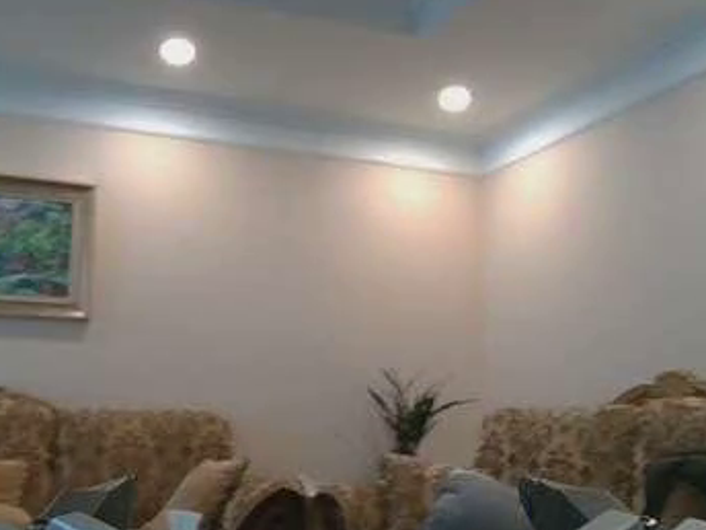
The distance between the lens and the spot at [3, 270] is 3.622 meters.
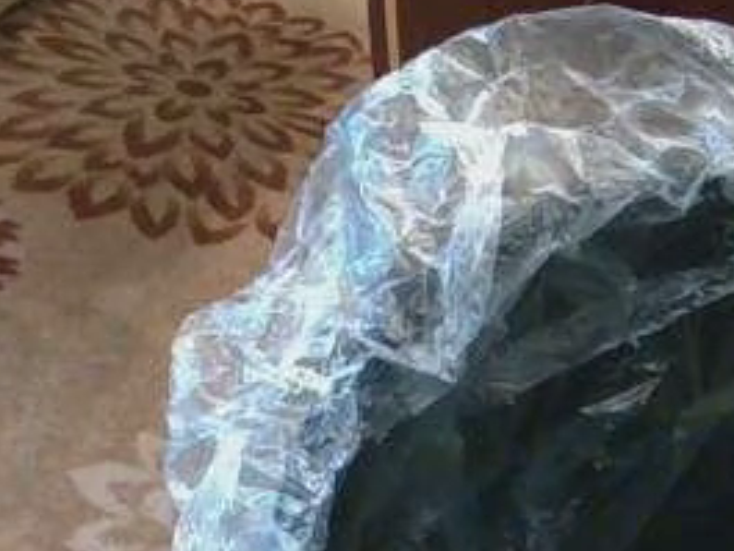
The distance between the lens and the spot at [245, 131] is 1.165 meters.
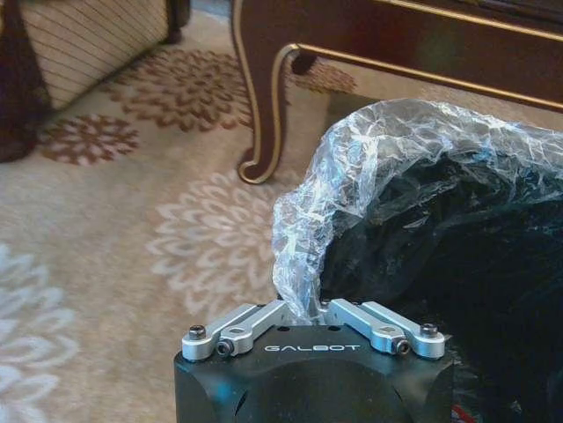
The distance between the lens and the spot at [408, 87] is 1.422 meters.
